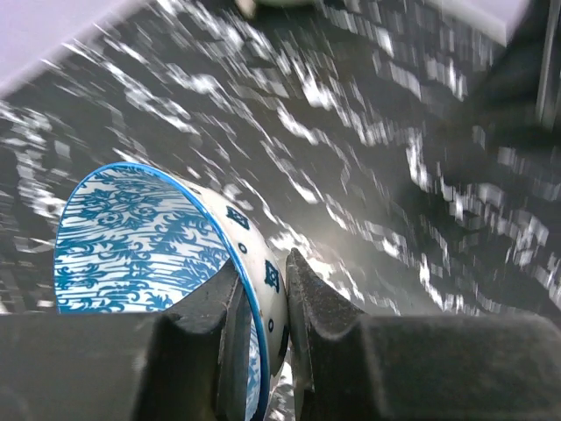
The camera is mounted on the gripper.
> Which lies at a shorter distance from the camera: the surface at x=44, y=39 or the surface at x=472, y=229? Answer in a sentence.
I'd say the surface at x=472, y=229.
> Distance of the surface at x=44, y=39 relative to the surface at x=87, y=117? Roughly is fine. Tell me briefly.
Just about 124 millimeters.
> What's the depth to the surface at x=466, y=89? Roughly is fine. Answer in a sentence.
Its depth is about 406 millimeters.
